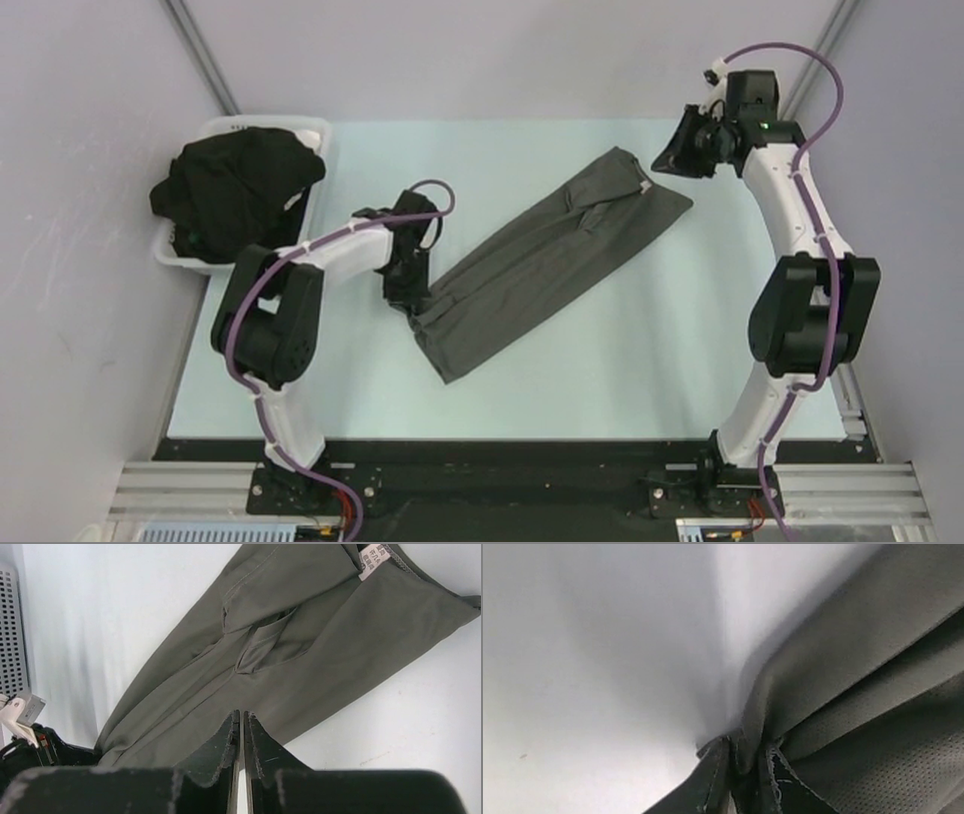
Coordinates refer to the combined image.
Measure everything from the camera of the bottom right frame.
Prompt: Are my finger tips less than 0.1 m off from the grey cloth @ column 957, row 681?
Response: yes

